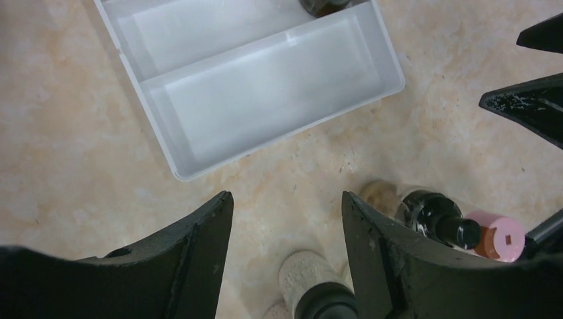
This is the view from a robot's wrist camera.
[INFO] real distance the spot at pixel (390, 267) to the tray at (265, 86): 28.1cm
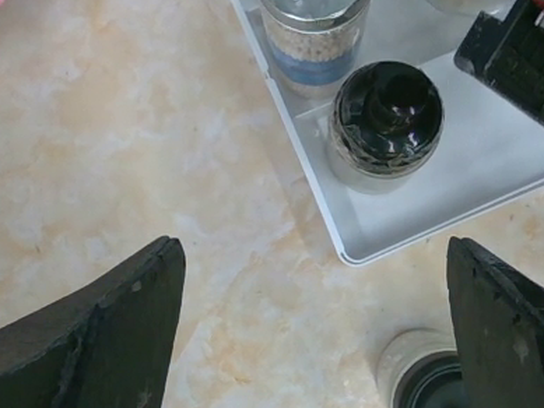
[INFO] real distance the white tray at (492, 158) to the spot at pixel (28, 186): 33.0cm
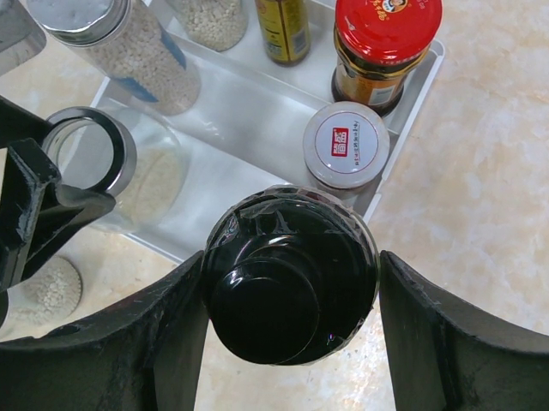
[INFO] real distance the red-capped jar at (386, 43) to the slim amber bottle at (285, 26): 10.8cm
